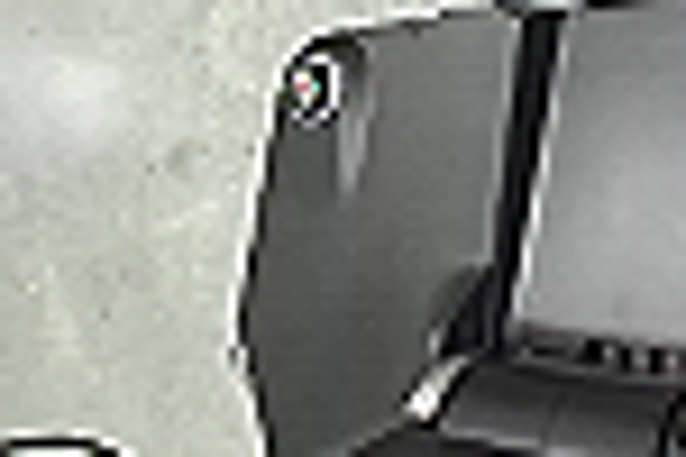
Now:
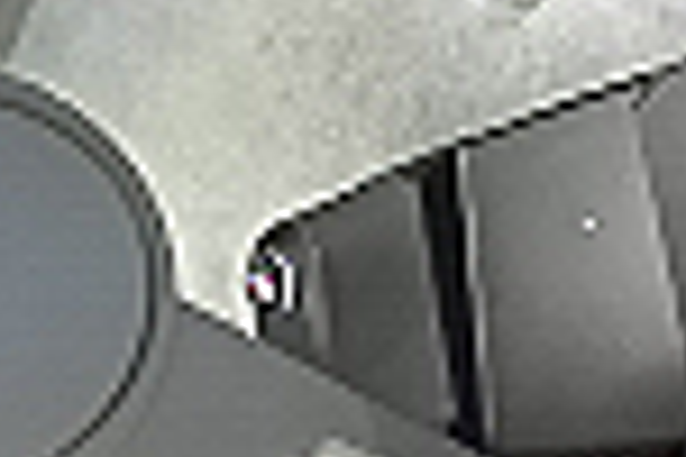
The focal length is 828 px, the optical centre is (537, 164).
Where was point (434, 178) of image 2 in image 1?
[537, 26]
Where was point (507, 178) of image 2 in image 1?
[617, 48]
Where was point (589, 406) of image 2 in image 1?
[645, 296]
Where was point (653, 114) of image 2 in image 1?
out of view
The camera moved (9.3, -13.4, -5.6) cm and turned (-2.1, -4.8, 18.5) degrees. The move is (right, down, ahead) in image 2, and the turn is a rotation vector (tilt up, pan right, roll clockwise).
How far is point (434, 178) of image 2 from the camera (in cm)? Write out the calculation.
Same point in image 1: (537, 26)
Lens distortion: small
With the camera's turn undone = (537, 26) rotated by (2.1, 4.8, -18.5) degrees = (556, -9)
Shift in y = -9 - 178 = -187 px
Pixels from centre = -9 - 164 = -173 px
Depth = (focal length * move down - pixels from centre * move ahead) / shift = (828 * (-13.4) - (-173) * (-5.6)) / (-187) = (-11095.2 - 968.8) / (-187) = -12064 / (-187) = 64.5 cm
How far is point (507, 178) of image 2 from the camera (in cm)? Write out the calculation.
Same point in image 1: (617, 48)
Lens distortion: small
With the camera's turn undone = (617, 48) rotated by (2.1, 4.8, -18.5) degrees = (641, -15)
Shift in y = -15 - 178 = -193 px
Pixels from centre = -15 - 164 = -179 px
Depth = (focal length * move down - pixels from centre * move ahead) / shift = (828 * (-13.4) - (-179) * (-5.6)) / (-193) = (-11095.2 - 1002.4) / (-193) = -12097.6 / (-193) = 62.7 cm
